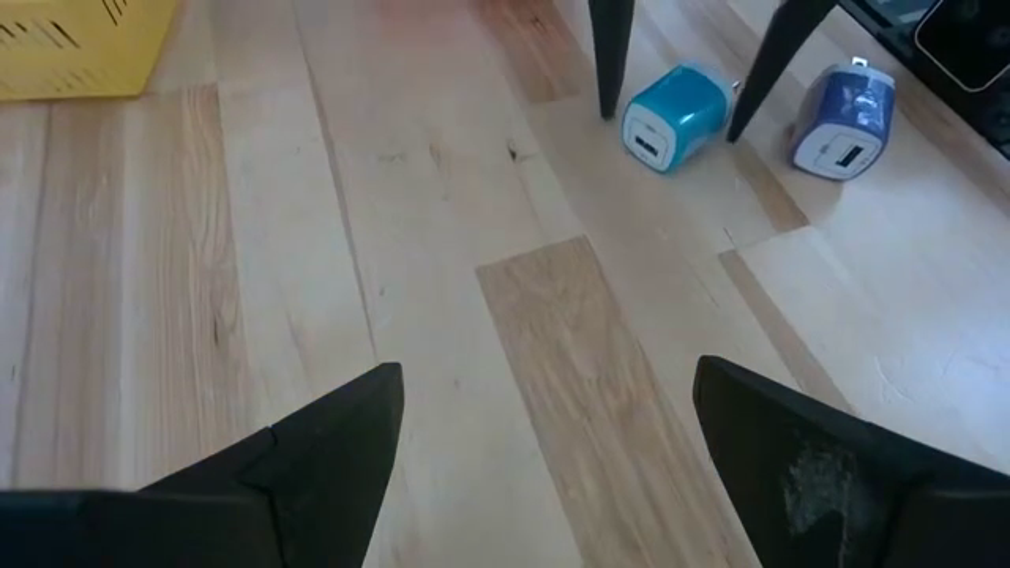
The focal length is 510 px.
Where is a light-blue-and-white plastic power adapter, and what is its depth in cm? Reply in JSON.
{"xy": [679, 111], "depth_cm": 19.6}
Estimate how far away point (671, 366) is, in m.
0.177
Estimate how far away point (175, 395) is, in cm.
17.5
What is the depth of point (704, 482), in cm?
15.9
